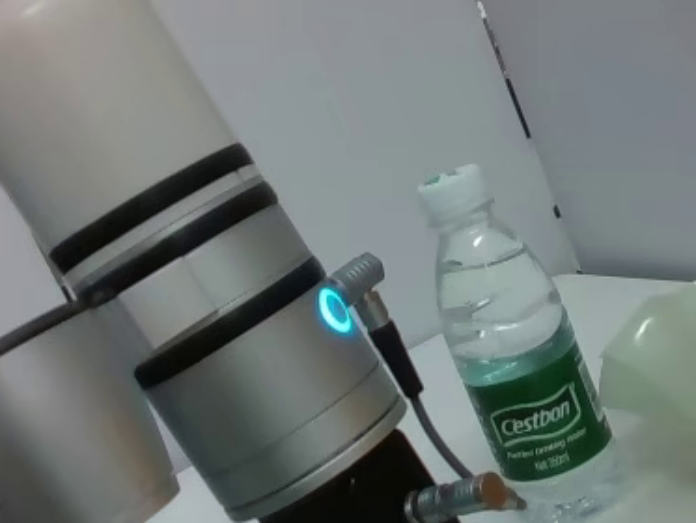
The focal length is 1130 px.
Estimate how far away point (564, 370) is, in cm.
53.1
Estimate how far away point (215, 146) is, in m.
0.286
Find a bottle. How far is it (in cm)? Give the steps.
Pixel: (506, 327)
Edges: (442, 174), (585, 517)
Apparent size = sqrt((585 - 442)^2 + (517 - 174)^2) = 372 px
True size ≈ 18.1 cm
Depth = focal length * true size / apparent size = 1130 * 18.1 / 372 = 55.0 cm
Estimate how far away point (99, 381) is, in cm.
27.9
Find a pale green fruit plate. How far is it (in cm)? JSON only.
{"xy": [685, 365], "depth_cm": 61.5}
